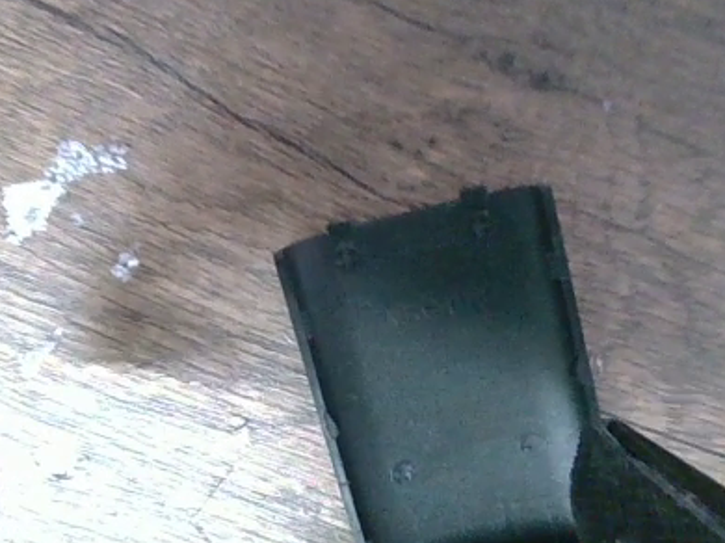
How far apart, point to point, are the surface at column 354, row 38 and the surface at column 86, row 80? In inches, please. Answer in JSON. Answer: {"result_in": 1.6}
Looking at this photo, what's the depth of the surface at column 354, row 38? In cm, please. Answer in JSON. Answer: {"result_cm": 10.3}
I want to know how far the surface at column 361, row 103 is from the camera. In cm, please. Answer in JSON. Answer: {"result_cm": 10.6}
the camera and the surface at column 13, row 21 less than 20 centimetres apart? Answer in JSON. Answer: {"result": true}
